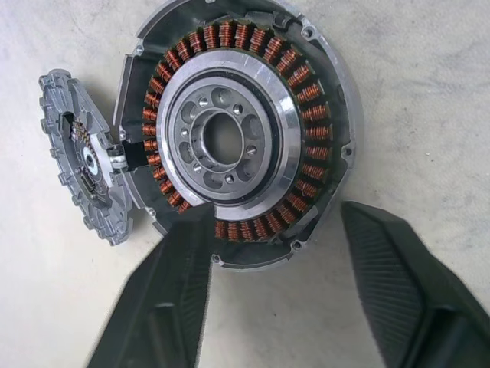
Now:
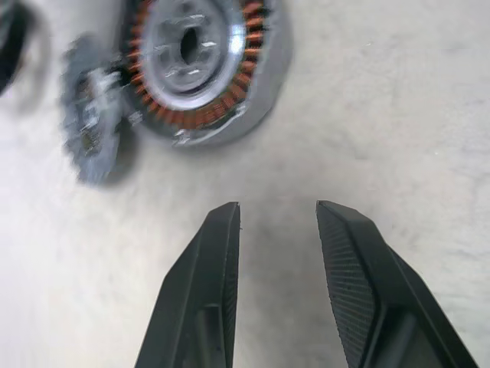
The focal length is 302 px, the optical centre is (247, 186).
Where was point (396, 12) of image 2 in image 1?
out of view
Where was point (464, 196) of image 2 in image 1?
out of view
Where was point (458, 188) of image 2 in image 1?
out of view
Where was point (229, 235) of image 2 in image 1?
on the gripper
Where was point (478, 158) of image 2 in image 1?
out of view
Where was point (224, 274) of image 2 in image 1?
on the gripper
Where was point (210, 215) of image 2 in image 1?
on the gripper
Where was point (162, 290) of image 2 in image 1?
on the gripper
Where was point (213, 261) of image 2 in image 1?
on the gripper
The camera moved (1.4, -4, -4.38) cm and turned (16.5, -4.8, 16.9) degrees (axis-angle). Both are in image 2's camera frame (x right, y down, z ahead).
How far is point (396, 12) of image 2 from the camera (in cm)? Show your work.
In image 1: out of view, so can't triangulate
Depth: about 11.5 cm
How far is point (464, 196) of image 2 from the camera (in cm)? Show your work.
In image 1: out of view, so can't triangulate
Depth: about 11.3 cm
